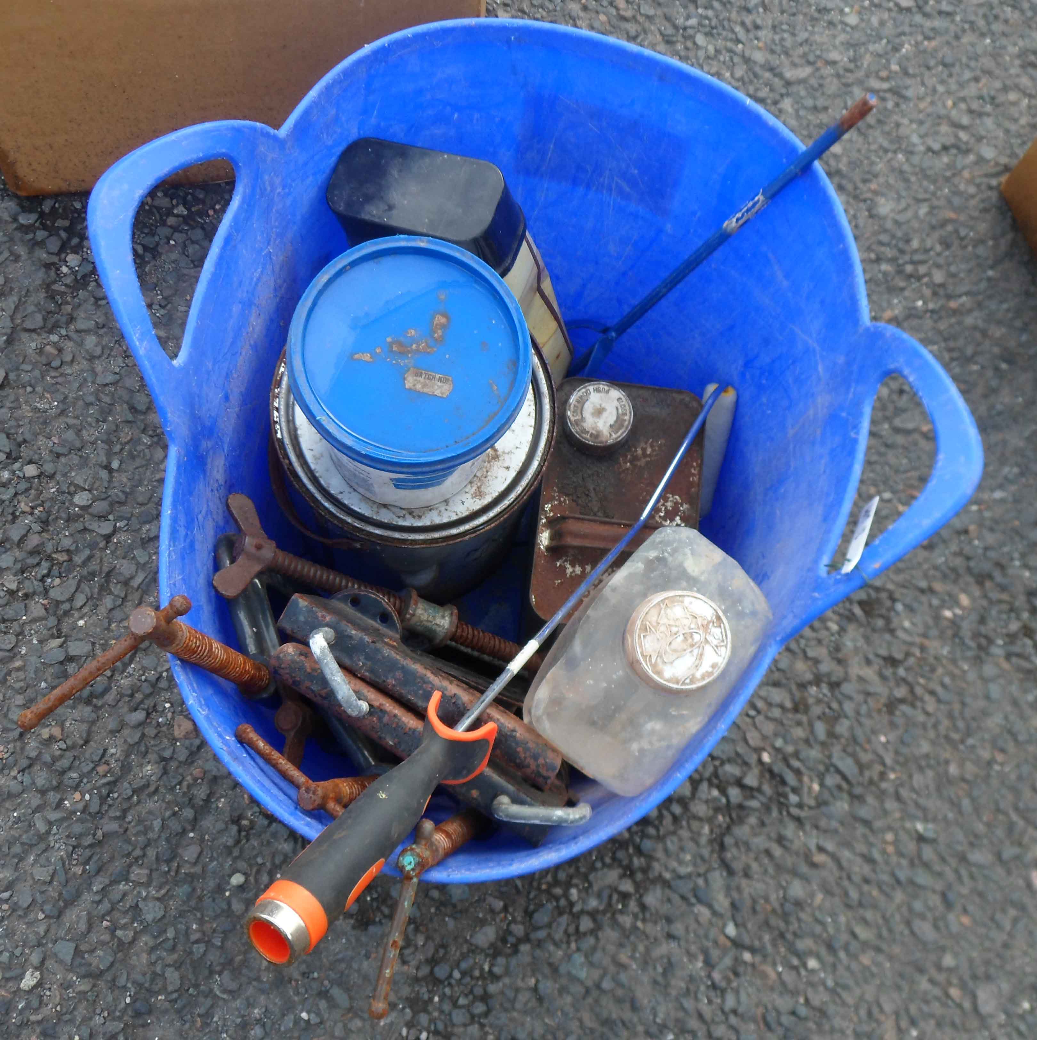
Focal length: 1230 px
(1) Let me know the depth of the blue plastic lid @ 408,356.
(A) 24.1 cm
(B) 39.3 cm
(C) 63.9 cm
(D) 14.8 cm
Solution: C
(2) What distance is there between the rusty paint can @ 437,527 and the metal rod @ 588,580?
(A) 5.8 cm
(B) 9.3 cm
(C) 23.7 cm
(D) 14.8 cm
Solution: B
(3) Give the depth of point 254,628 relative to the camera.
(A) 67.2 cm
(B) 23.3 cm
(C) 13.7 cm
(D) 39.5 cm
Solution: A
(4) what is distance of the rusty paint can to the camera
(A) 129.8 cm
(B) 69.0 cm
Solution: B
